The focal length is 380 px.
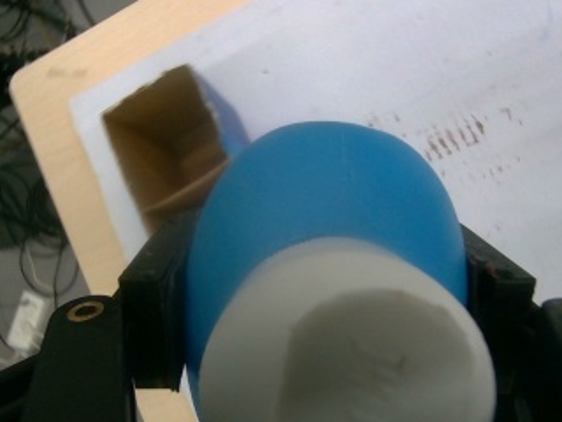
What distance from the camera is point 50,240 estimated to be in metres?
1.29

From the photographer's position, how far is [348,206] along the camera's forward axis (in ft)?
0.23

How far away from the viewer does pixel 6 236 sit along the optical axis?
1311mm

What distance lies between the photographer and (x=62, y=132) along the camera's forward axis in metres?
0.55

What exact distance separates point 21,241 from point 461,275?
1551mm

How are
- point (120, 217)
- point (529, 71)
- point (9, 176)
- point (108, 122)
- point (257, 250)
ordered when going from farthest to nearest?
1. point (9, 176)
2. point (120, 217)
3. point (529, 71)
4. point (108, 122)
5. point (257, 250)

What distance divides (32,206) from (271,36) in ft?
3.89

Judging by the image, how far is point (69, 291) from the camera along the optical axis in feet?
4.25

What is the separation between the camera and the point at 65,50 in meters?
0.55

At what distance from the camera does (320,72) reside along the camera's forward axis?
1.570 feet

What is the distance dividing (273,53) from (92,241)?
0.37 metres

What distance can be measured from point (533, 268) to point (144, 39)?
0.58 meters

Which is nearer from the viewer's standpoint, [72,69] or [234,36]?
[234,36]

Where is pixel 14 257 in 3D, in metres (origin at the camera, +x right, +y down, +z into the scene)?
(-0.954, 0.167, 1.325)

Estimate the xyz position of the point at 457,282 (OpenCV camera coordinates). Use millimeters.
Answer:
(34, 14, 75)

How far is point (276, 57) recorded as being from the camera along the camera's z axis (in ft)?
1.59

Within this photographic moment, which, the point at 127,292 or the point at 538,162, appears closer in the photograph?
the point at 127,292

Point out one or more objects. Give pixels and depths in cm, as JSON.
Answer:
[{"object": "box", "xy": [164, 146], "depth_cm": 47.3}]
